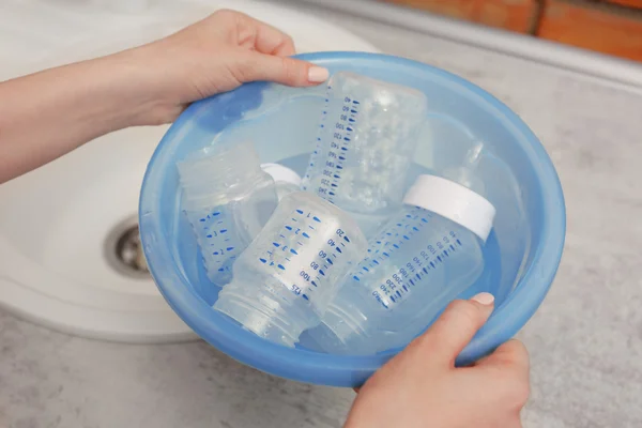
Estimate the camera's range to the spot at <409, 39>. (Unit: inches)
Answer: 32.4
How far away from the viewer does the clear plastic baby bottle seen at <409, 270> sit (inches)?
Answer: 24.6
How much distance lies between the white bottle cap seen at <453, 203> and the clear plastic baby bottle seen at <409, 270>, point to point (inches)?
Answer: 2.2
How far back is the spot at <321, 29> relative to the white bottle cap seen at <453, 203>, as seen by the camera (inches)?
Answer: 6.9
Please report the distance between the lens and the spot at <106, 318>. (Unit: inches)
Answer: 24.7
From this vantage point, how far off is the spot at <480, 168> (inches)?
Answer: 25.8
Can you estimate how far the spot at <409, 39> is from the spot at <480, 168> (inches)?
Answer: 8.2
